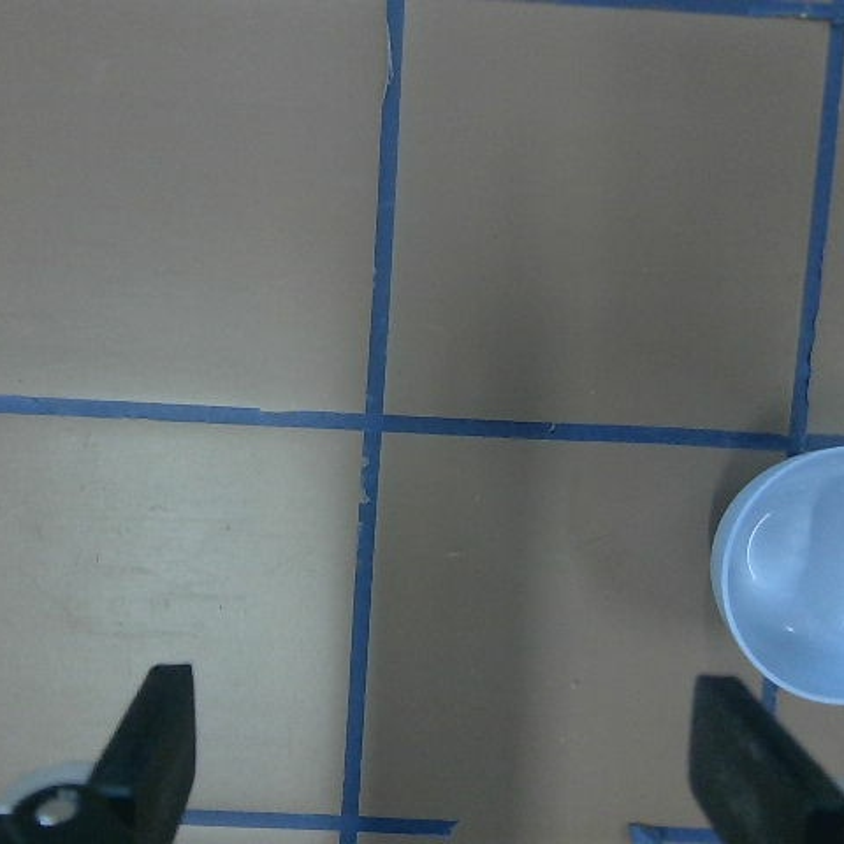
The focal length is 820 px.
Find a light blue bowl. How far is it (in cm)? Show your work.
Location: (811, 540)
Endpoints: (809, 454), (809, 698)
Span in the image = 698 - 454 = 244 px
True span ≈ 12.8 cm
Distance from the camera = focal length * true span / span in the image = 820 * 12.8 / 244 = 43.0 cm
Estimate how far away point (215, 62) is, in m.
0.446
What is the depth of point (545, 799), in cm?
48.6
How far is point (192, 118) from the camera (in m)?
0.449
